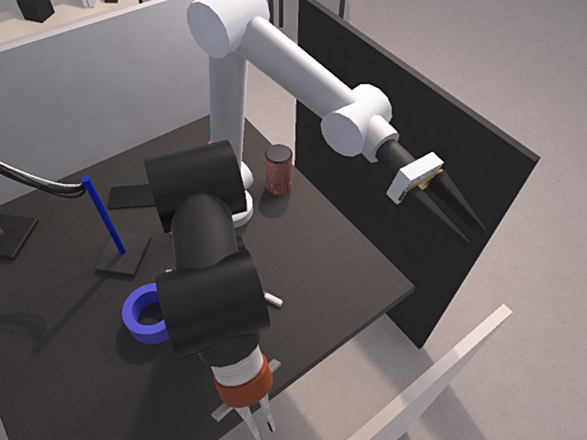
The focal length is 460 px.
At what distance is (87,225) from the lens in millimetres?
1114

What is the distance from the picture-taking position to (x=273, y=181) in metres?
1.137

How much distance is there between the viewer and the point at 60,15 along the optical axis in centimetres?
179.3

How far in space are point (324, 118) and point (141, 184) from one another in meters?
0.610

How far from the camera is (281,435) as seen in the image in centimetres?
152.6

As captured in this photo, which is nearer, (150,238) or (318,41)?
(150,238)

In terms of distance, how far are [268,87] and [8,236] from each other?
1.803m

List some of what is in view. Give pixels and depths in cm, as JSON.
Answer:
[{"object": "phone", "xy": [130, 196], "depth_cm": 115.9}, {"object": "can", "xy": [278, 169], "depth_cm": 109.8}]

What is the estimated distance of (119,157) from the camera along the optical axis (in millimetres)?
1250

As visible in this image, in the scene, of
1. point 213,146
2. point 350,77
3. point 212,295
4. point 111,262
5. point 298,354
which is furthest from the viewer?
point 350,77

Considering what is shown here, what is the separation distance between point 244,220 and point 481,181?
559 millimetres

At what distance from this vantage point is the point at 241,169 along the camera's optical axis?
40.97 inches

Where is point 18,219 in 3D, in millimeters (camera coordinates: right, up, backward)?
(-638, 1, -1103)

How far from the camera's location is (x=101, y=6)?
6.023ft

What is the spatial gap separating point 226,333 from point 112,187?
2.494 feet

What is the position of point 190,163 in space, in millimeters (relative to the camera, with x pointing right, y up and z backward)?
(-134, 73, -607)

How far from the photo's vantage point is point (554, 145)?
238.0cm

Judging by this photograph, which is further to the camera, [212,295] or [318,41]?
[318,41]
